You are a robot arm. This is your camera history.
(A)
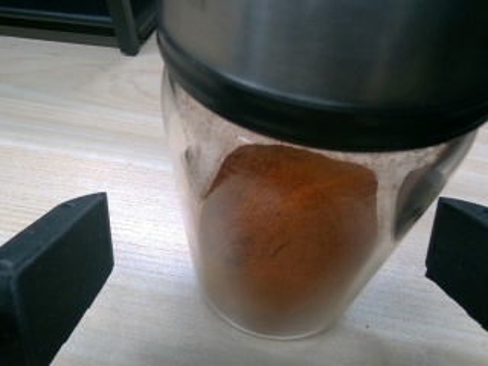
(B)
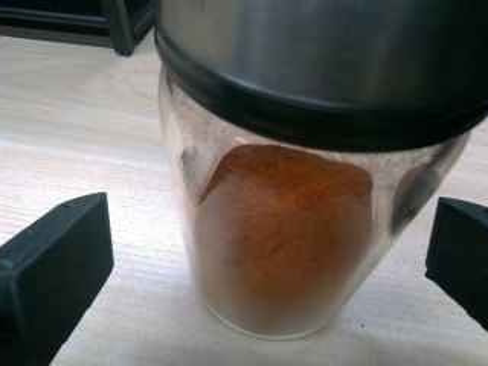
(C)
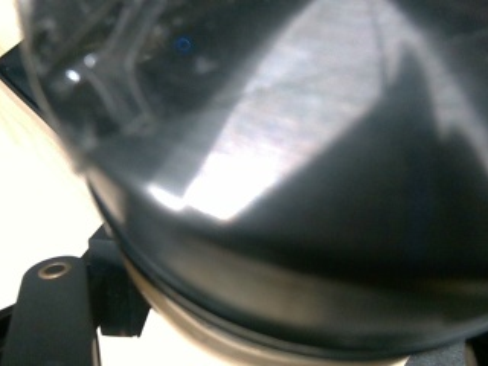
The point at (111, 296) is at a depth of 7.7 cm.
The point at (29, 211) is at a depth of 45.1 cm.
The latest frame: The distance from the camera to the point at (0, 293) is 42.6 cm.
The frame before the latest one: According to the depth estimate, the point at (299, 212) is 7.8 cm from the camera.
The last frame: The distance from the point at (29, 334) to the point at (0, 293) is 48.1 cm.
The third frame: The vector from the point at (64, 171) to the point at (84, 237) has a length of 9.9 cm.
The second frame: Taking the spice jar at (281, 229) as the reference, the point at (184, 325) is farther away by 7.5 cm.
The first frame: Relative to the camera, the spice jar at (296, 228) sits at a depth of 8.2 cm.
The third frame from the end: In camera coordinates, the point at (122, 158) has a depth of 23.4 cm.
